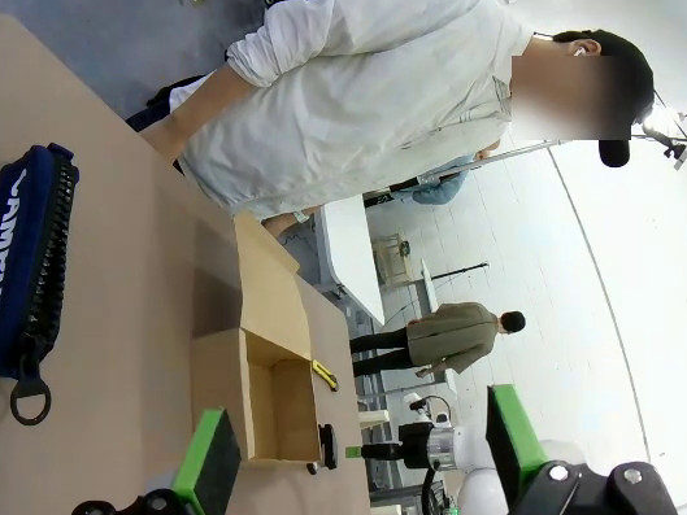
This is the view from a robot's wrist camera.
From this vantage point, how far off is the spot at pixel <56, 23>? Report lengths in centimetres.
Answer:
The spot at pixel <56, 23> is at a depth of 140.5 cm.
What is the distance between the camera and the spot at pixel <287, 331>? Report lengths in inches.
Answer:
Measured from the camera, the spot at pixel <287, 331> is 30.3 in away.
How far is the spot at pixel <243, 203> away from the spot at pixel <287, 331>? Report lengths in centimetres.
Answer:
In the real scene, the spot at pixel <243, 203> and the spot at pixel <287, 331> are separated by 29.1 cm, point to point.
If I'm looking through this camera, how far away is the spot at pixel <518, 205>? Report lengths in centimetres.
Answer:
The spot at pixel <518, 205> has a depth from the camera of 459.4 cm.
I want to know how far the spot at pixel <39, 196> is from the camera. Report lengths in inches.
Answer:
The depth of the spot at pixel <39, 196> is 12.9 in.
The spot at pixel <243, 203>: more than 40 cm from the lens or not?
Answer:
yes
